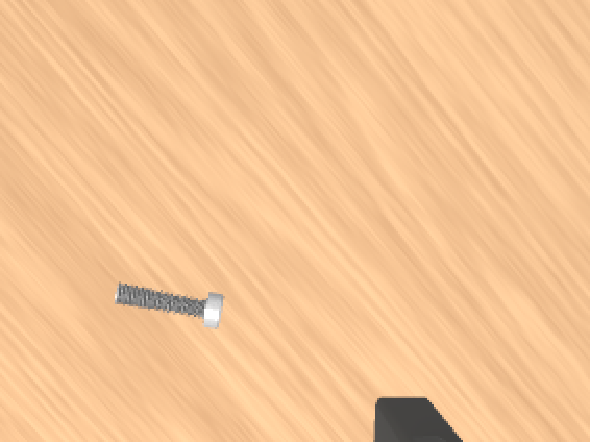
1. What's the depth of the bolt at (171,303) in this frame? Use centimetres. Tell me briefly.
The camera is separated from the bolt at (171,303) by 26 centimeters.
2. Say whether the spot at pixel (253,142) is located less than 52 centimeters from the camera that shot this. Yes or no?
Yes
3. How far is the bolt at (171,303) away from the spot at pixel (470,261)? Use centimetres. Tell me briefly.
The bolt at (171,303) and the spot at pixel (470,261) are 10 centimeters apart.
4. Please report the distance between the lens and the spot at pixel (342,393). Use centimetres. Tell me briefly.
From where the picture was taken, the spot at pixel (342,393) is about 28 centimeters away.
